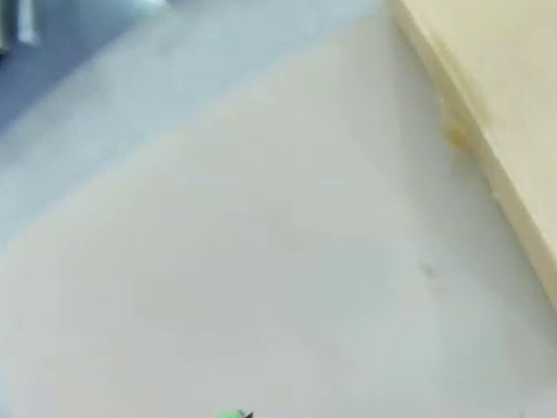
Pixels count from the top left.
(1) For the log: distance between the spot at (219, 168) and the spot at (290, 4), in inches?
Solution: 49.4 in
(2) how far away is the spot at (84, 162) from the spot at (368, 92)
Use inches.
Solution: 56.8 in
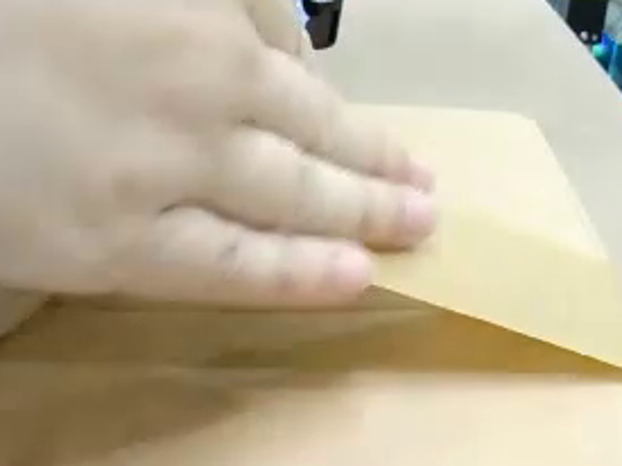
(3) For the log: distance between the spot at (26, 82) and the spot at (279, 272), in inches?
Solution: 2.7 in
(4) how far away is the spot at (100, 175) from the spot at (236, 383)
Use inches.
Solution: 3.0 in
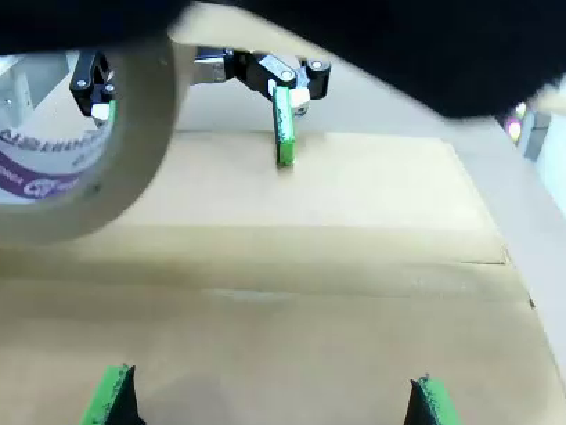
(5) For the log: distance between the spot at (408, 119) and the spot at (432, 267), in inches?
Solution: 15.8 in
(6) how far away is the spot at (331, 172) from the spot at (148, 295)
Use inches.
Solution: 5.0 in
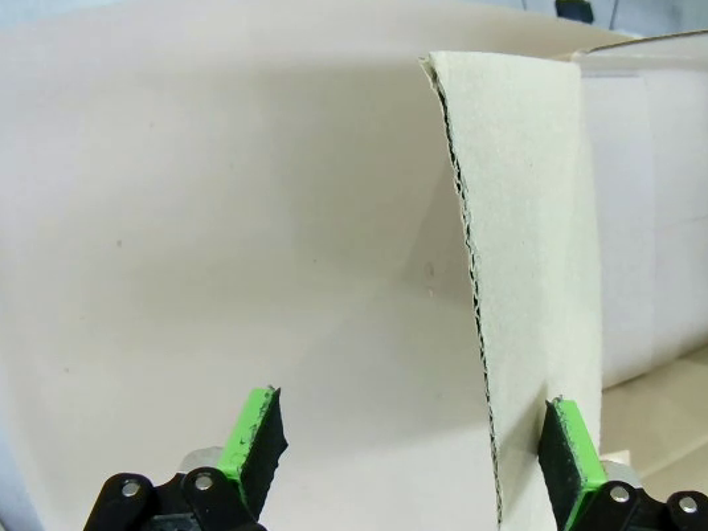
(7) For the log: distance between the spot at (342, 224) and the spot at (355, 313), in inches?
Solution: 2.2 in
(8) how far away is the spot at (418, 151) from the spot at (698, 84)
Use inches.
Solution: 9.7 in
